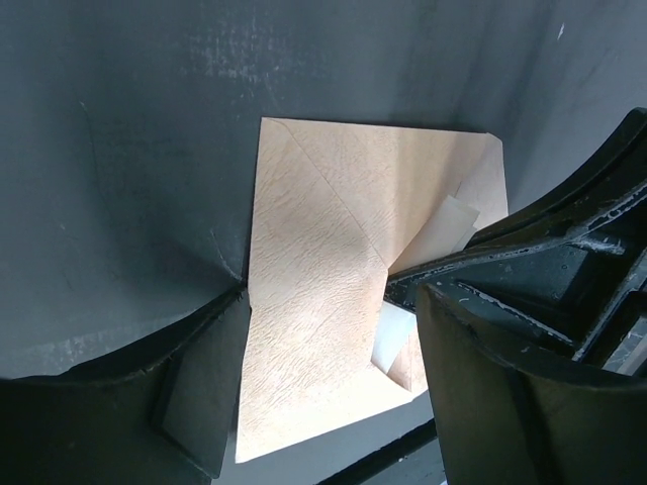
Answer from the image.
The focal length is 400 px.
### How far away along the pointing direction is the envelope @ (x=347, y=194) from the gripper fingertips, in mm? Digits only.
33

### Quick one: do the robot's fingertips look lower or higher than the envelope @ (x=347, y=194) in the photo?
lower

